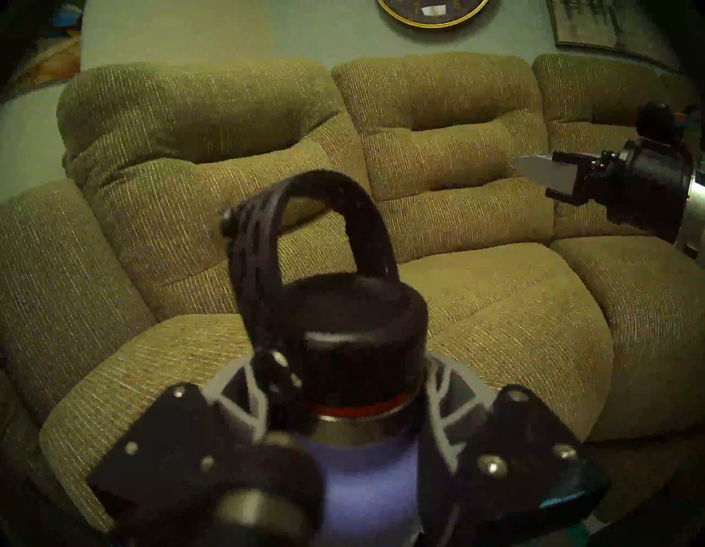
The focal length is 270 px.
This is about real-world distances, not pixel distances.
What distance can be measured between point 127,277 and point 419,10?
1.534m

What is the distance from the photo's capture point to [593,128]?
73.1 cm

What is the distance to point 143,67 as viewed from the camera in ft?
1.337

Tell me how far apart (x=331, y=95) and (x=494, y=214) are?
2.004 ft

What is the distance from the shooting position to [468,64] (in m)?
0.769

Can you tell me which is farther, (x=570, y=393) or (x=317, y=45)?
(x=317, y=45)

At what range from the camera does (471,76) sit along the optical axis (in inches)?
30.23

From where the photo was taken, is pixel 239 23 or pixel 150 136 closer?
pixel 150 136

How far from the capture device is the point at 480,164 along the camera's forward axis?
0.814 metres

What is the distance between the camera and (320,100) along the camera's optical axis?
70.1cm

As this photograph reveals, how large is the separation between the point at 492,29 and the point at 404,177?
0.971 m

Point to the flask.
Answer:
(365, 484)

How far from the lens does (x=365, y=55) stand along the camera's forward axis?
4.028 ft

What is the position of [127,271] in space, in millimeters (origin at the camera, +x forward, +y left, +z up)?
(459, 427, 1)

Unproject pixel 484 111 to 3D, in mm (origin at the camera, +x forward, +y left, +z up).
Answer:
(809, -442, 528)

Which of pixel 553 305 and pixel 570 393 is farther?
pixel 553 305

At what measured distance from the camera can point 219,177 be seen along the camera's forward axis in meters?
0.520

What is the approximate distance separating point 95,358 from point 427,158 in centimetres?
92.9
